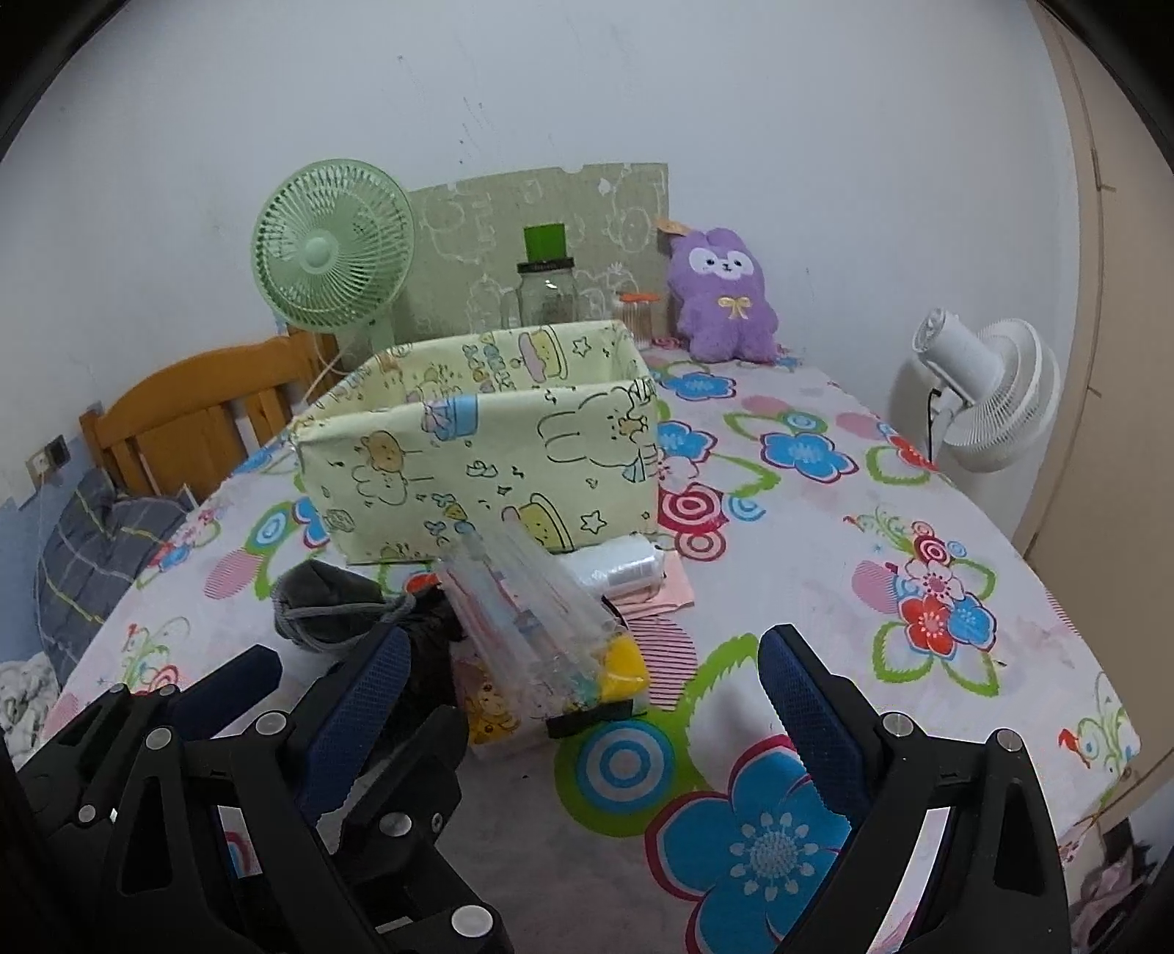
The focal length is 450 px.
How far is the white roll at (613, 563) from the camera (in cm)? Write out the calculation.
Real size ≈ 2.6 cm
Edge pixels: (607, 541), (622, 596)
Size in the image = √((622 − 607)² + (596 − 541)²) = 57 px
Depth = focal length × real size ÷ size in the image = 450 × 2.6 ÷ 57 = 20.5 cm
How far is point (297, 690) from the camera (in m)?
0.176
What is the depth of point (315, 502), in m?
0.223
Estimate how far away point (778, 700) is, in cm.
9.8
